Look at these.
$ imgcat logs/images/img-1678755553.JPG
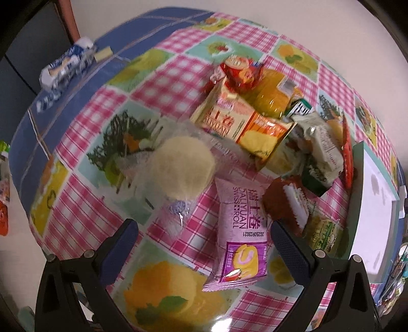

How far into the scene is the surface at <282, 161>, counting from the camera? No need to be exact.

7 inches

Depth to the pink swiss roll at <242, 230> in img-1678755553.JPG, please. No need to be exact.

4 inches

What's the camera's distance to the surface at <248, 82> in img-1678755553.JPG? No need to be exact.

6 inches

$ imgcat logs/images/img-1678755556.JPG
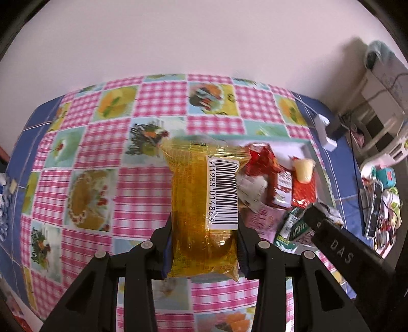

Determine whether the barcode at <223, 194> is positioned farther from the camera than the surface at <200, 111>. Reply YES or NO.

NO

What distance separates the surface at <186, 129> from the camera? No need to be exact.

12 inches

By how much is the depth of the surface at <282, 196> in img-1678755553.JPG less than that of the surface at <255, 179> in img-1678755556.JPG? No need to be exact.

5 inches

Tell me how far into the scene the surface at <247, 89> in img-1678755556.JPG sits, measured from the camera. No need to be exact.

15 inches

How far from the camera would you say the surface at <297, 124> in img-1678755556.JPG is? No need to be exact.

14 inches

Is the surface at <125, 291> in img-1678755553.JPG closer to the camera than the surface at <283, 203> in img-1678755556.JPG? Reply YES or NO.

YES

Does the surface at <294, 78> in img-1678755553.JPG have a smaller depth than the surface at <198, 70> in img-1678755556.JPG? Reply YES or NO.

YES

